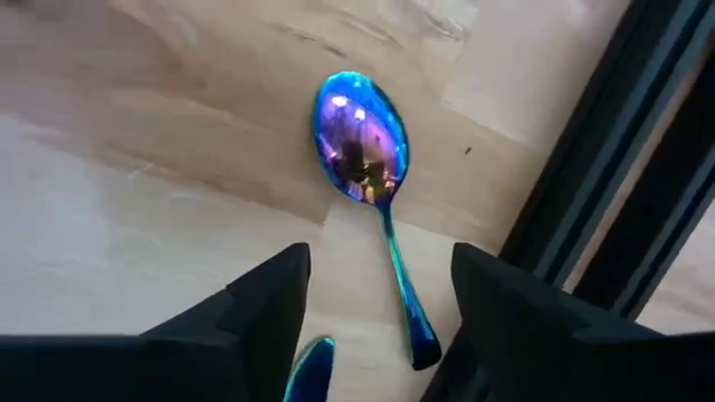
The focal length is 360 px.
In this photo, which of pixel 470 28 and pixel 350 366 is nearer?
pixel 470 28

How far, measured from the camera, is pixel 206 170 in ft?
0.386

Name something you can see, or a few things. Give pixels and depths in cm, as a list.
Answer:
- iridescent blue-purple spoon [361,141]: 12.3 cm

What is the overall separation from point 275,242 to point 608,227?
5.87 inches

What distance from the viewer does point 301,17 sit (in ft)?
0.361

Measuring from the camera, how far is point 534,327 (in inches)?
2.60

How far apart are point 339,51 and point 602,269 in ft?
0.497

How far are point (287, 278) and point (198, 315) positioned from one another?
0.022m

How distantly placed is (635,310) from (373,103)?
0.496 ft

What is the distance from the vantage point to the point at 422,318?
155 millimetres

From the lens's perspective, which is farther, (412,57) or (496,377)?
(412,57)

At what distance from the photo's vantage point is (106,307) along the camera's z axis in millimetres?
124

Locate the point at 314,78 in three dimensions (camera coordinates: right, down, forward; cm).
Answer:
(-1.4, -4.0, 11.6)

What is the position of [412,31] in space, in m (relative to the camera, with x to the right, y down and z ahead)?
(0.018, -0.056, 0.118)

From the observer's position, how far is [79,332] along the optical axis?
0.125 metres

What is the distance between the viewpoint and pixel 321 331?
0.146 m

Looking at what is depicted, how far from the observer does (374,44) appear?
0.383 ft

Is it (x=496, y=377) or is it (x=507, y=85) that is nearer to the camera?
(x=496, y=377)
